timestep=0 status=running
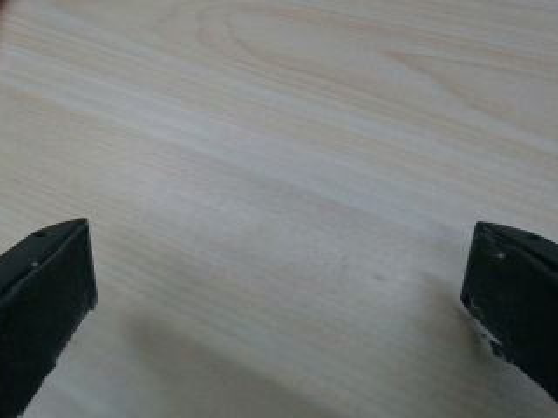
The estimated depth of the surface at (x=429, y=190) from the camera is twelve centimetres.
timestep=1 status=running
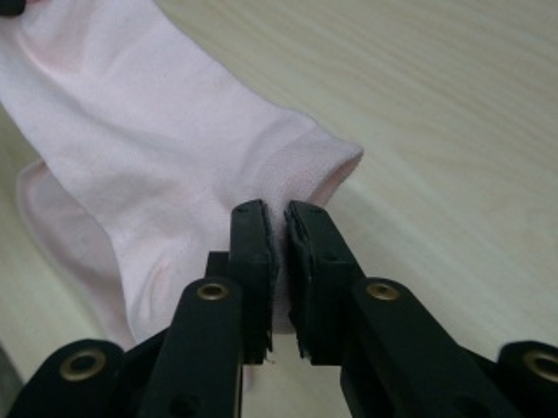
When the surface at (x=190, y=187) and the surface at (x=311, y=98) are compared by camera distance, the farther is the surface at (x=311, y=98).
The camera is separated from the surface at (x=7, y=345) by twenty centimetres.
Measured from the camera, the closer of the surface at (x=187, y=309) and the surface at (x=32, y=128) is the surface at (x=187, y=309).
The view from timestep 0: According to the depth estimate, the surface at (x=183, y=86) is fifteen centimetres from the camera.
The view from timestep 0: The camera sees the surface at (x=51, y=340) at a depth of six centimetres.
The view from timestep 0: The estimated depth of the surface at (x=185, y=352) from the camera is ten centimetres.
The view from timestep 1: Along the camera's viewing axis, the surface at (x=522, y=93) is twenty-five centimetres out.
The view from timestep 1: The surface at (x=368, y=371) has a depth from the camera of seven centimetres.
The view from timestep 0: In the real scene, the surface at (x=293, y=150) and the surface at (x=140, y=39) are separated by nine centimetres, point to point.
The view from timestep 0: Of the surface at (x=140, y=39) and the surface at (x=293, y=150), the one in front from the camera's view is the surface at (x=293, y=150).
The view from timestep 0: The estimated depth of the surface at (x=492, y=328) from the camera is eight centimetres.
